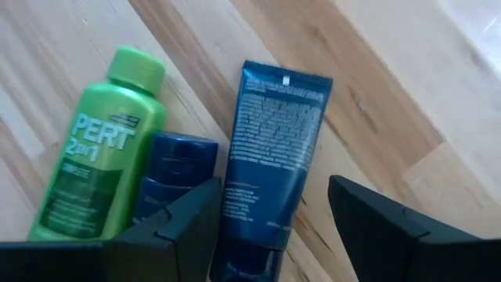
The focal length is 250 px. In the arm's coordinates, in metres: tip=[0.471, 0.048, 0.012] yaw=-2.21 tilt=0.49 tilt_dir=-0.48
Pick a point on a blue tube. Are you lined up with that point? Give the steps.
Blue tube: at (266, 149)
Where the gripper would land: (280, 183)
Error right in the picture ~ -0.006 m
Error up in the picture ~ 0.014 m
Picture right, in the arm's axes = (cos(yaw), sin(yaw)) = (cos(-2.21), sin(-2.21)) = (-0.597, -0.803)
Picture up, in the arm's axes = (-sin(yaw), cos(yaw)) = (0.803, -0.597)
Move = error right * picture right + error up * picture up = -0.006 * (-0.597, -0.803) + 0.014 * (0.803, -0.597) = (0.015, -0.004) m
Target = tip + move = (0.471, 0.048) + (0.015, -0.004) = (0.486, 0.044) m
Length of the move = sqrt(0.015**2 + (-0.004)**2) = 0.016 m
Lined up (within 0.02 m)? 0.016 < 0.02, so yes
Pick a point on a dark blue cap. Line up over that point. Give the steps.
Dark blue cap: at (176, 169)
Where the gripper would land: (280, 183)
Error right in the picture ~ -0.041 m
Error up in the picture ~ 0.006 m
Picture right, in the arm's axes = (cos(yaw), sin(yaw)) = (cos(-2.21), sin(-2.21)) = (-0.597, -0.803)
Picture up, in the arm's axes = (-sin(yaw), cos(yaw)) = (0.803, -0.597)
Move = error right * picture right + error up * picture up = -0.041 * (-0.597, -0.803) + 0.006 * (0.803, -0.597) = (0.029, 0.029) m
Target = tip + move = (0.471, 0.048) + (0.029, 0.029) = (0.500, 0.077) m
Length of the move = sqrt(0.029**2 + 0.029**2) = 0.041 m
Lined up before moving (within 0.02 m)? 0.041 >= 0.02, so no
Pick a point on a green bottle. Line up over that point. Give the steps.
Green bottle: at (102, 153)
Where the gripper would land: (280, 183)
Error right in the picture ~ -0.071 m
Error up in the picture ~ 0.012 m
Picture right, in the arm's axes = (cos(yaw), sin(yaw)) = (cos(-2.21), sin(-2.21)) = (-0.597, -0.803)
Picture up, in the arm's axes = (-sin(yaw), cos(yaw)) = (0.803, -0.597)
Move = error right * picture right + error up * picture up = -0.071 * (-0.597, -0.803) + 0.012 * (0.803, -0.597) = (0.052, 0.050) m
Target = tip + move = (0.471, 0.048) + (0.052, 0.050) = (0.523, 0.098) m
Length of the move = sqrt(0.052**2 + 0.050**2) = 0.072 m
Lined up before moving (within 0.02 m)? 0.072 >= 0.02, so no
